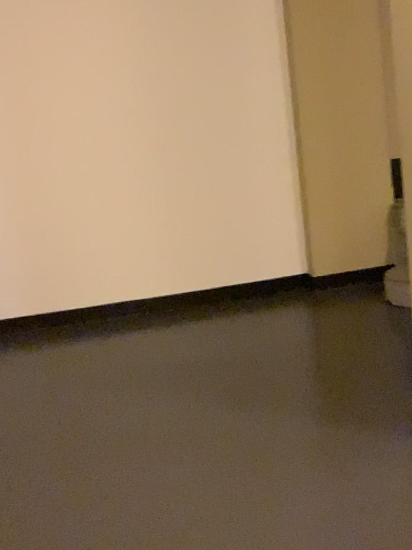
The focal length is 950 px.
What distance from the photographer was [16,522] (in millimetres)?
3200

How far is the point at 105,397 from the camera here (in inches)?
168

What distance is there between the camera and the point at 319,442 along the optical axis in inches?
139

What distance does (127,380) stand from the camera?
446cm

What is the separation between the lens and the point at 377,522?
9.55 ft

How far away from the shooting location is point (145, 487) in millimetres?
3342
